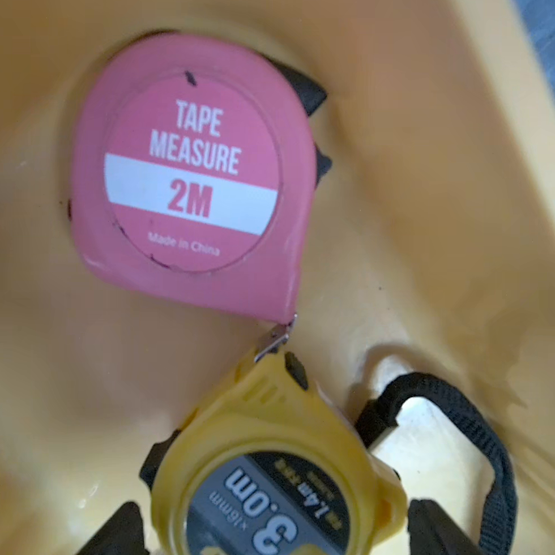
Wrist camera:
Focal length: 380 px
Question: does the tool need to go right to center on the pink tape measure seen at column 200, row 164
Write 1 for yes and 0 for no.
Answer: 0

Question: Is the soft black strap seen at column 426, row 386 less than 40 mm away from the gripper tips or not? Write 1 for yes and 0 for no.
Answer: 0

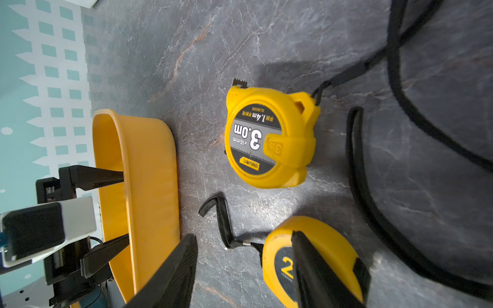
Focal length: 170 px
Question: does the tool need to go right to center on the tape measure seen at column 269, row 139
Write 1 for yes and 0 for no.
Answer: 1

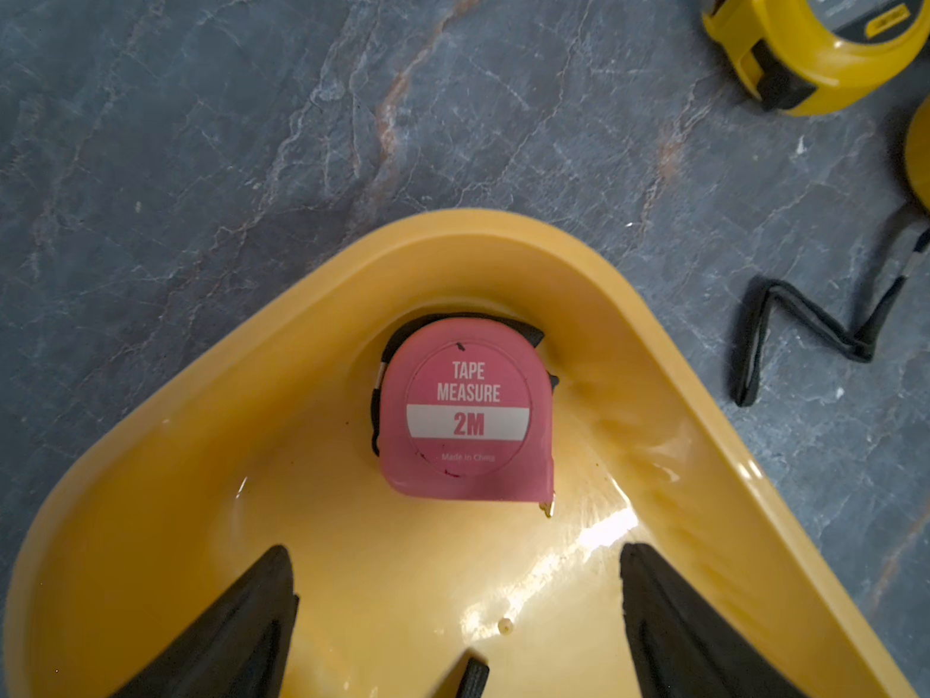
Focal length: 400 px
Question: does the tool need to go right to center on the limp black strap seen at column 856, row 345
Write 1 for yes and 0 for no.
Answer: 1

